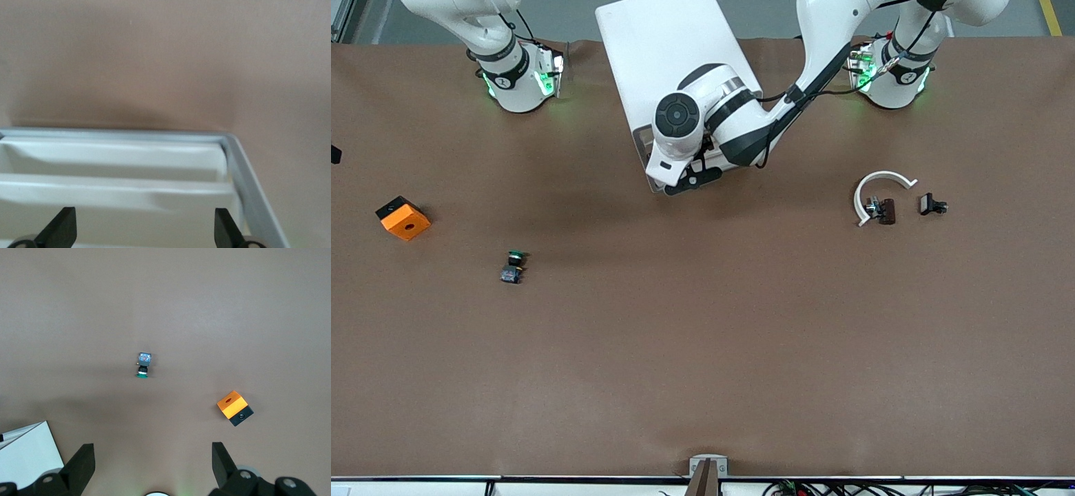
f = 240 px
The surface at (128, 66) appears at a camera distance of 24.1 cm.
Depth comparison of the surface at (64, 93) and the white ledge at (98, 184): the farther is the surface at (64, 93).
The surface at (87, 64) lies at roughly 24.2 cm from the camera.
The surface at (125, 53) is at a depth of 23.5 cm.
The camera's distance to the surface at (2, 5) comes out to 22.0 cm.
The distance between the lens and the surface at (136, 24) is 22.2 cm.
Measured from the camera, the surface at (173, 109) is 26.1 cm away.
